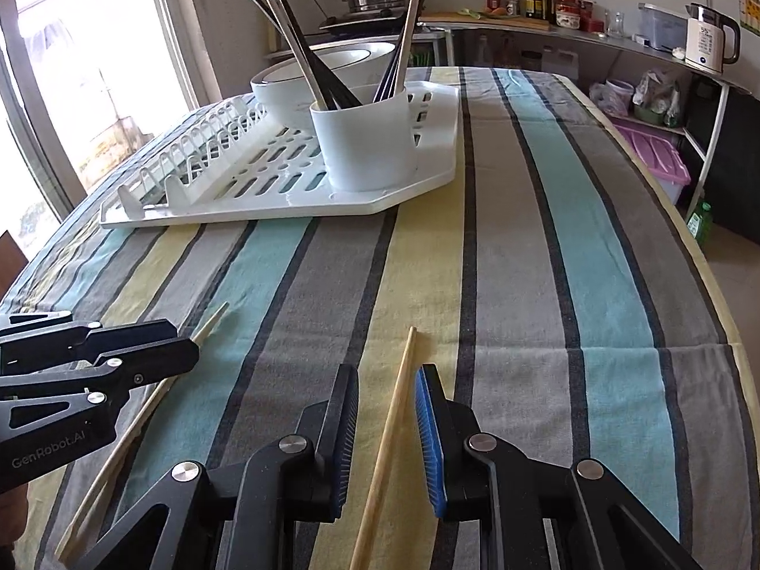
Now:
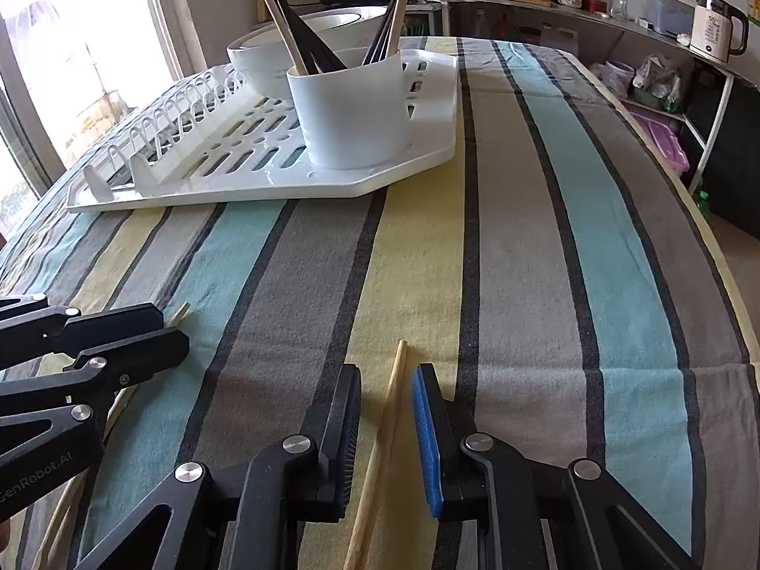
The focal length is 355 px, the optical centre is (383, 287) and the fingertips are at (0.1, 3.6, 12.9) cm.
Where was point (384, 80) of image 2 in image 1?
[394, 114]
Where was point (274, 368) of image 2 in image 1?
[305, 352]
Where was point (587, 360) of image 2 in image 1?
[569, 340]
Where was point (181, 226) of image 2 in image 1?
[216, 240]
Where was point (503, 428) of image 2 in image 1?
[497, 394]
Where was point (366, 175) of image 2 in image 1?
[380, 195]
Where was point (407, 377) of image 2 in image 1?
[417, 356]
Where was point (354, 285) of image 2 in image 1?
[372, 286]
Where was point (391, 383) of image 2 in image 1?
[403, 360]
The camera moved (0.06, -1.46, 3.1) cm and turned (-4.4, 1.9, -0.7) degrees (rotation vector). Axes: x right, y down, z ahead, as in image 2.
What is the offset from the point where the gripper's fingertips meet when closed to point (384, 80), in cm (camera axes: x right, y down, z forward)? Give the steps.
In image 1: (394, 114)
Lens distortion: too large to triangulate
Depth ≈ 16.2 cm
Right of the camera ≈ 0.1 cm
Down from the camera ≈ -10.8 cm
Offset = (right, down, depth) - fingertips = (0.1, -10.8, 16.2) - (0.1, 3.6, 12.9) = (0.0, -14.4, 3.3) cm
Would closing now pinch that exact spot? no
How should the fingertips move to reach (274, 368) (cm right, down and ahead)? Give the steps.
In image 1: (305, 352)
Lens distortion: small
Without the rotation = (305, 352) rotated by (4.4, -1.9, 0.7) degrees = (293, 324)
Disparity in y = 324 - 368 = -44 px
Pixels from centre = 324 - 287 = 37 px
Depth = (focal length · move down - pixels from centre · move ahead) / disparity = (355 · (-1.46) - 37 · 3.1) / (-44) = (-518.3 - 114.7) / (-44) = -633 / (-44) = 14.4 cm
Right of the camera ≈ -4.6 cm
Down from the camera ≈ 3.5 cm
Offset = (right, down, depth) - fingertips = (-4.6, 3.5, 14.4) - (0.1, 3.6, 12.9) = (-4.7, -0.1, 1.5) cm
Would closing now pinch that exact spot? maybe
